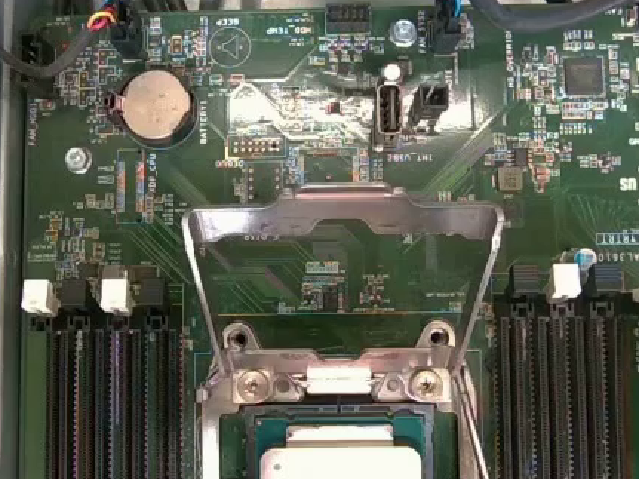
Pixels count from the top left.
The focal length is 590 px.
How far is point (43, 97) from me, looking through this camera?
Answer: 17.1 cm
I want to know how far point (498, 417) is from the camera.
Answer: 15.9 cm
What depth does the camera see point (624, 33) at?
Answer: 17.4 cm
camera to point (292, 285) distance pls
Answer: 16.5 cm
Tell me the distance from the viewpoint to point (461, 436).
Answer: 15.8 cm
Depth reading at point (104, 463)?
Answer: 15.8 cm
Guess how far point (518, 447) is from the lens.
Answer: 15.8 cm
